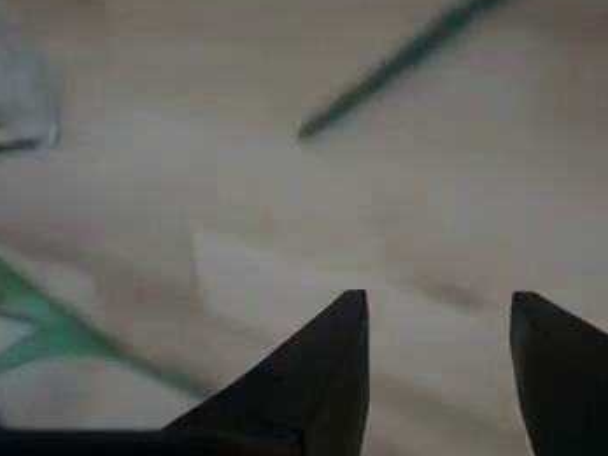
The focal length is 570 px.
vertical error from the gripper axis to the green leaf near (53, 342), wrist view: 13.1 cm down
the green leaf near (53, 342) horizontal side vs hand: left
